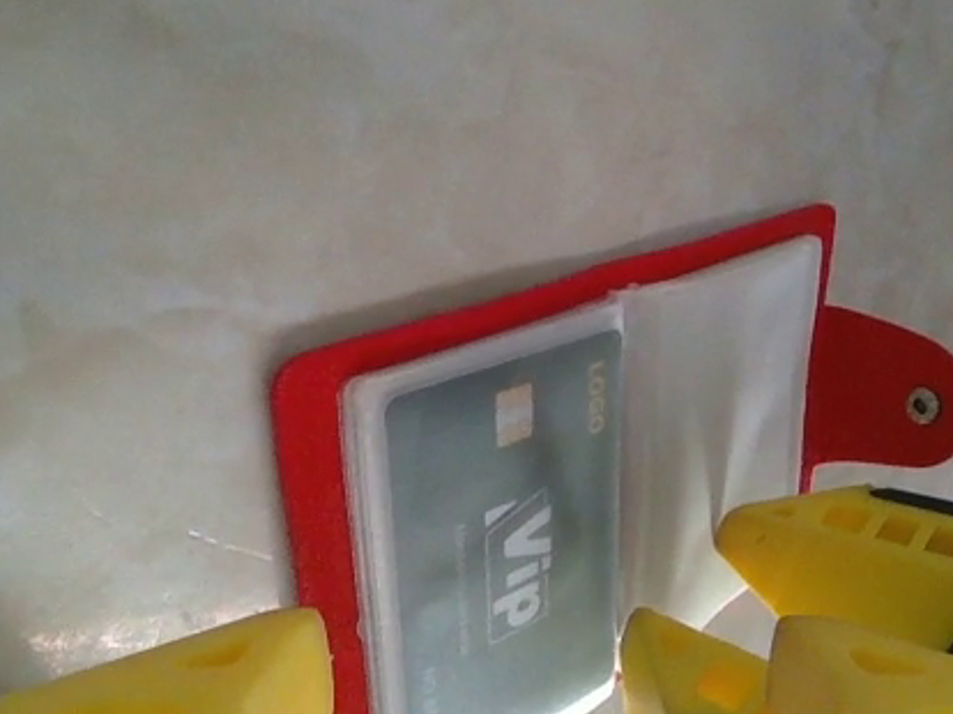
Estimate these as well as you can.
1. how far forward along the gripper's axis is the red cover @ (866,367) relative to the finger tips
14.4 cm
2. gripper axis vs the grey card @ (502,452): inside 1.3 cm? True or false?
false
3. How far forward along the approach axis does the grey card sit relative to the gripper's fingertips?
7.0 cm
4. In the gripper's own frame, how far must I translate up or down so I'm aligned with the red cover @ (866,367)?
down 4.4 cm
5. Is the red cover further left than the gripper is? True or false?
false
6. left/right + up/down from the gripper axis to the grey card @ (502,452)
left 0.8 cm, down 2.2 cm
